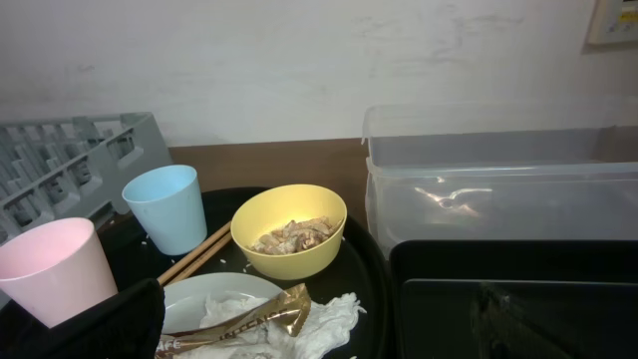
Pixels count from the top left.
fingertips to the right of the pale grey-white round plate seen at (226, 285)? (yes/no)
Yes
Versus the yellow bowl seen at (300, 202), is the pink cup further right or further left in the image?
Left
The yellow bowl seen at (300, 202) stays where it is. Does the pink cup need to move up or down in the image to get there?
Up
Which is true of the pink cup compared with the yellow bowl seen at (300, 202): it is farther from the camera, or it is closer to the camera?
Closer
The yellow bowl seen at (300, 202) remains still. In the picture, must the pale grey-white round plate seen at (226, 285) travel down or up to get to it?
Up
